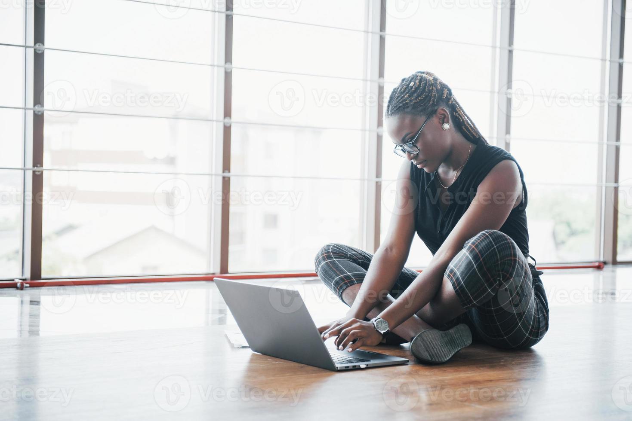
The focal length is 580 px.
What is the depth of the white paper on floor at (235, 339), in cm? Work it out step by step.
Endpoints: (225, 331), (249, 347)
Actual span: about 8.5 cm
Apparent span = sqrt((249 - 225)^2 + (347 - 331)^2) = 29 px
Distance from the camera = focal length * actual span / apparent span = 580 * 8.5 / 29 = 170.0 cm
